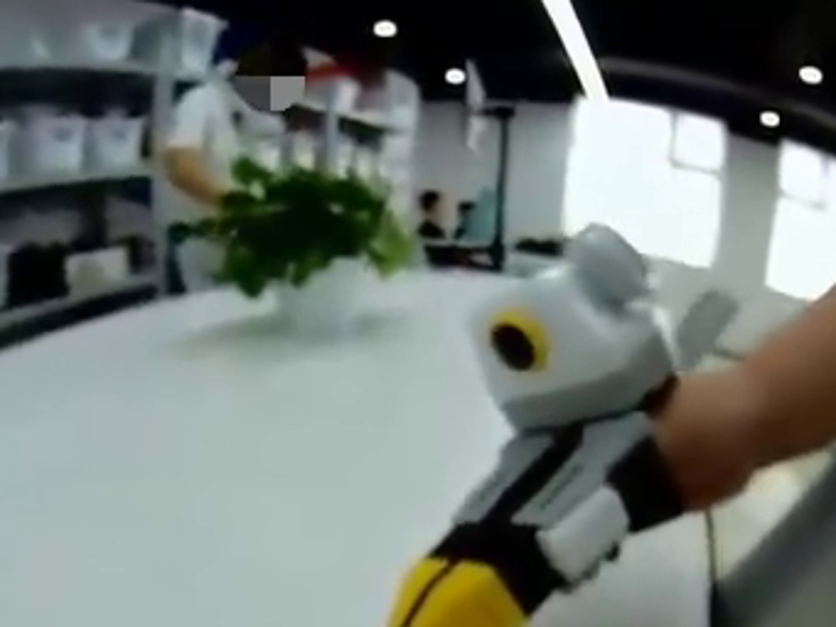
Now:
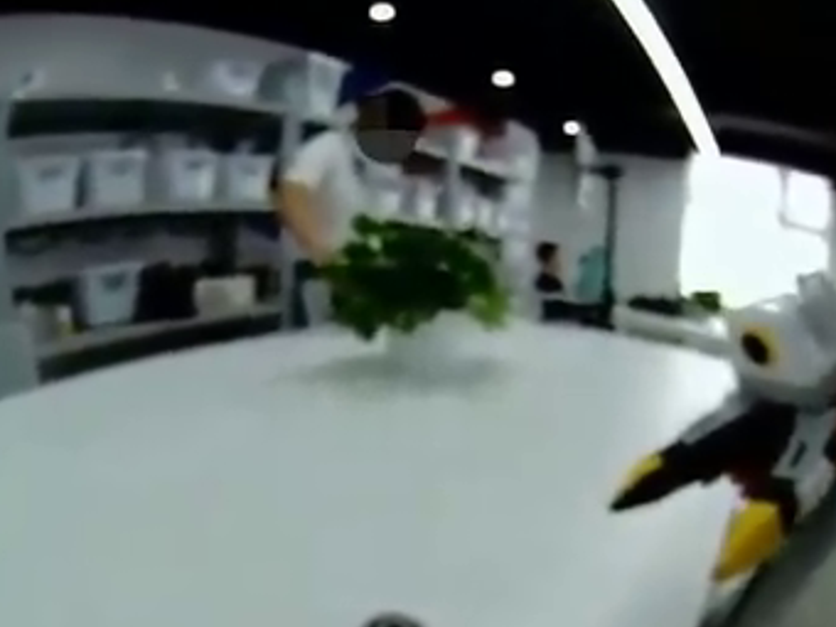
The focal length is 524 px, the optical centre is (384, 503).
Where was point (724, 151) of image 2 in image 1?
[613, 94]
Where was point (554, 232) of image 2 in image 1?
[436, 179]
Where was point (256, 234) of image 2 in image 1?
[128, 203]
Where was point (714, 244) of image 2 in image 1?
[601, 185]
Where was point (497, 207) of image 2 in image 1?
[377, 157]
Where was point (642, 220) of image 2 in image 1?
[530, 163]
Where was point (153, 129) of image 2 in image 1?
[20, 100]
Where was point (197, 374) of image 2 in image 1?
[68, 357]
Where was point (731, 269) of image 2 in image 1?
[620, 207]
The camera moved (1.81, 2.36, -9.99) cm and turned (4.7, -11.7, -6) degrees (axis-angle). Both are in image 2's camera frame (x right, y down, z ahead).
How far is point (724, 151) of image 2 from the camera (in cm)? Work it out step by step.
In image 1: (613, 94)
Lens distortion: too large to triangulate
Estimated depth ≈ 327.4 cm
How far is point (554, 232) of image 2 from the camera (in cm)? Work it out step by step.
In image 1: (436, 179)
Lens distortion: too large to triangulate
Estimated depth ≈ 430.7 cm
